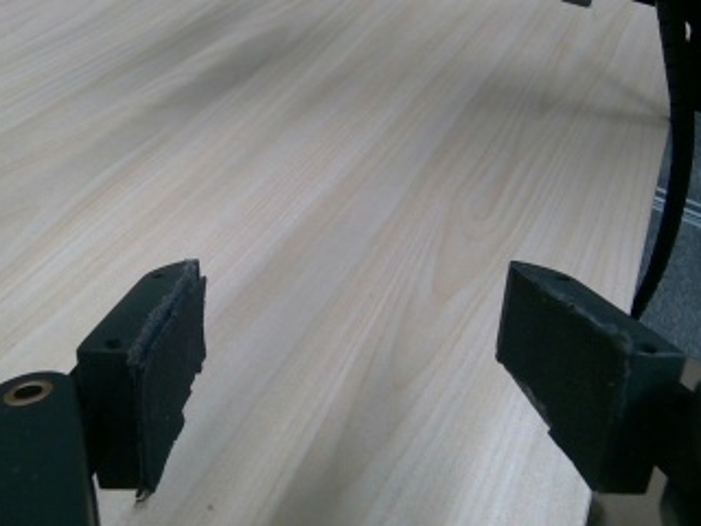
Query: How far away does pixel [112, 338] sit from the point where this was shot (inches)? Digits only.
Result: 2.7
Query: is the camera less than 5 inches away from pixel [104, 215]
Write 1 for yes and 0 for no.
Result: 0
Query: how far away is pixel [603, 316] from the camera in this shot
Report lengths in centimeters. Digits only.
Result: 8.0
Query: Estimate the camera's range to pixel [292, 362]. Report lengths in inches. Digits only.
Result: 6.6
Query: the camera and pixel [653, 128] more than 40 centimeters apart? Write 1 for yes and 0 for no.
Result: 0
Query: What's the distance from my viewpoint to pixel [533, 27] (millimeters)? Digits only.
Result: 349
